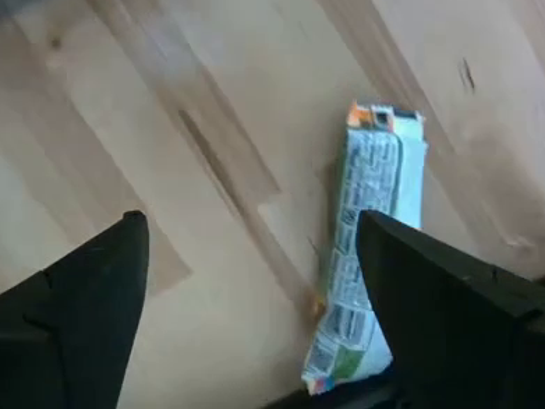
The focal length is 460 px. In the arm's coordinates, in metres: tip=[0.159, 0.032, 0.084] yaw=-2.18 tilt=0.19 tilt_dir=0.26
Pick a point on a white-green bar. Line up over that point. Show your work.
White-green bar: at (371, 183)
Where the gripper would land: (276, 149)
Offset right in the picture ≈ 0.038 m
Offset up in the picture ≈ -0.008 m
Picture right, in the arm's axes = (cos(yaw), sin(yaw)) = (cos(-2.18), sin(-2.18)) = (-0.572, -0.820)
Picture up, in the arm's axes = (-sin(yaw), cos(yaw)) = (0.820, -0.572)
Move = offset right × picture right + offset up × picture up = 0.038 × (-0.572, -0.820) + (-0.008) × (0.820, -0.572) = (-0.028, -0.027) m
Goal = tip + move = (0.159, 0.032) + (-0.028, -0.027) = (0.131, 0.005) m
Distance to move = √((-0.028)² + (-0.027)²) = 0.039 m
Lined up to begin with (within 0.02 m)? 0.039 ≥ 0.02, so no
